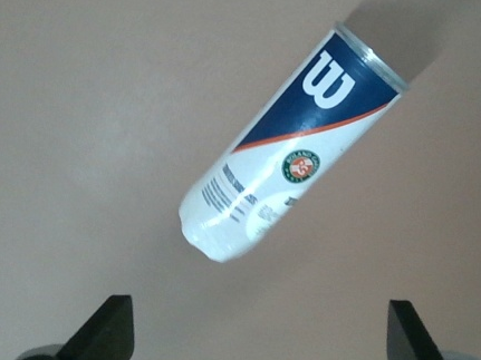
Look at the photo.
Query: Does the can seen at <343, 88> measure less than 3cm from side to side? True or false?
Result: false
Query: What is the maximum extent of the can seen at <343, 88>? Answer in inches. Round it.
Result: 8in
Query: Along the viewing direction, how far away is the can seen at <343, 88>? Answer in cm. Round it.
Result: 30cm
